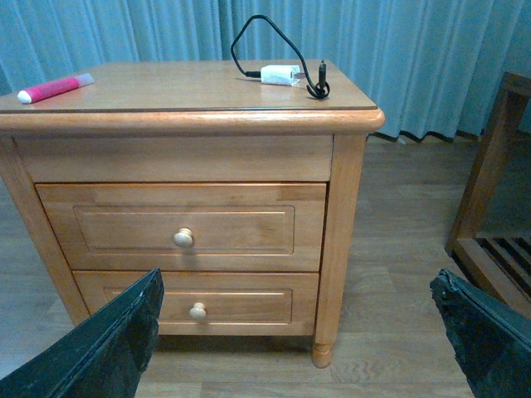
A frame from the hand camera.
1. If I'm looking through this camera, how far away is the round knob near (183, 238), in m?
0.428 m.
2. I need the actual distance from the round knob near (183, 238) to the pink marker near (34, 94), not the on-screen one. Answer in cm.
Close to 24.4 cm.
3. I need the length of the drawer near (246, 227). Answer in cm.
I'd say 36.5 cm.
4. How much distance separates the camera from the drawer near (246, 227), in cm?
I'd say 44.1 cm.
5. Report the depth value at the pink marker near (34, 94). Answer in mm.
Estimated at 386 mm.
